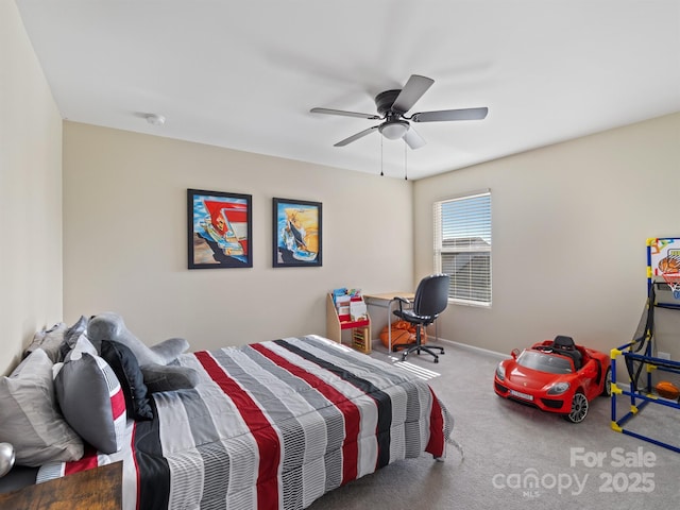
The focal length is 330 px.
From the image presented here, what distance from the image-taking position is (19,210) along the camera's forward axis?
1.74 meters

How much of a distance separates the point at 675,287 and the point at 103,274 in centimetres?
494

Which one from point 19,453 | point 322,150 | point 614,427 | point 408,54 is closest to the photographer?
point 19,453

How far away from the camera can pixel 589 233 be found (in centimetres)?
337

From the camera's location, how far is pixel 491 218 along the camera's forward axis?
14.0ft

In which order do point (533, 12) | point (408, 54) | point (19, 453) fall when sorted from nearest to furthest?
1. point (19, 453)
2. point (533, 12)
3. point (408, 54)

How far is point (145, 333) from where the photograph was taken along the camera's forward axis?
3.26m

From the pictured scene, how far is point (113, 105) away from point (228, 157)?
120 cm

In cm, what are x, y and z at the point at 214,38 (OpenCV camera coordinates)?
(-72, -123, 189)

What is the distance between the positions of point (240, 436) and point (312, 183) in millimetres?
3323

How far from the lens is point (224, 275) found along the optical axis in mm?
3693

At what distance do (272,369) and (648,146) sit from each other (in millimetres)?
3760

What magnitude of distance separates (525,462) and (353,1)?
9.39 feet

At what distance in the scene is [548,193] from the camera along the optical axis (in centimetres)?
367

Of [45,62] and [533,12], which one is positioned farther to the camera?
[45,62]

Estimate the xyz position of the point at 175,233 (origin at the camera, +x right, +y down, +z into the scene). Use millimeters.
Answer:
(-1699, -225, 3426)

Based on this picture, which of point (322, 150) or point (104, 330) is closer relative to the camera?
point (104, 330)

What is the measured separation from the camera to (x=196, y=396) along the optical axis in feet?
6.19

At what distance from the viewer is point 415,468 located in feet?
6.83

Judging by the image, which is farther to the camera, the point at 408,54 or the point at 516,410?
the point at 516,410

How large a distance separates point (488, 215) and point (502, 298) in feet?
3.54

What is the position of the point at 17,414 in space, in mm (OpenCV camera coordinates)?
(-1188, 589, 1220)

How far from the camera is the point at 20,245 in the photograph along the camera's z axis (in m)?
1.75
